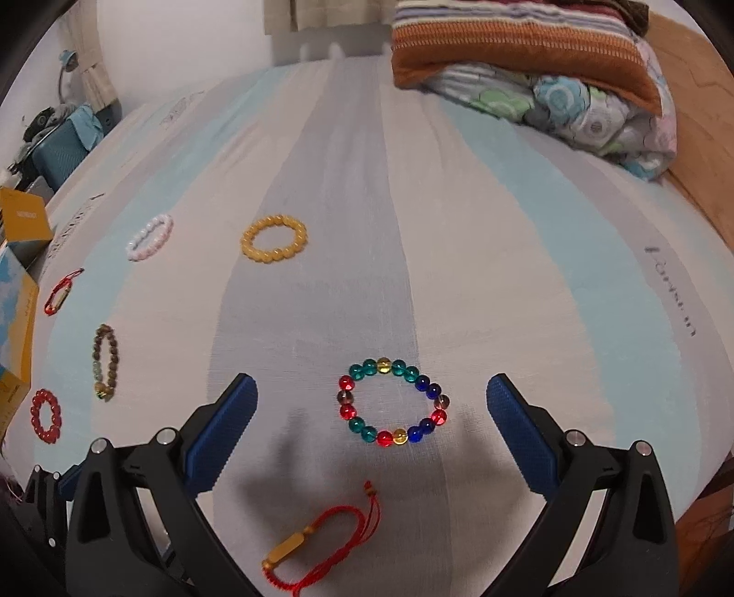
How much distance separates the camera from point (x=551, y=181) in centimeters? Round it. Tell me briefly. Roughly 33 centimeters.
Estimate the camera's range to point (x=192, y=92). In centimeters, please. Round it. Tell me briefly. It's about 67 centimeters away.
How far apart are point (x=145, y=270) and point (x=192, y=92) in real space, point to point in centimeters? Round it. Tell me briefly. My estimate is 96 centimeters.
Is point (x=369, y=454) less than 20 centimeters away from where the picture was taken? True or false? True
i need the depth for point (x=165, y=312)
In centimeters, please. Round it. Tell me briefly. About 20 centimeters.
